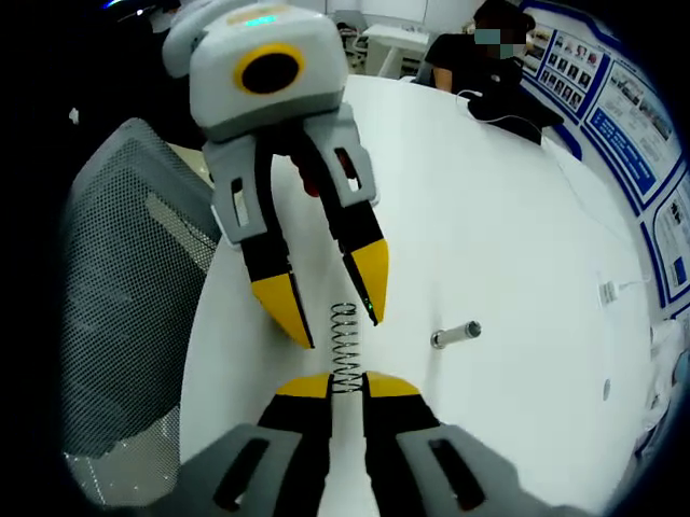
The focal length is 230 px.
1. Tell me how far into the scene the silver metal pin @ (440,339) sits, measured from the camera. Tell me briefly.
Somewhere near 16.6 cm.
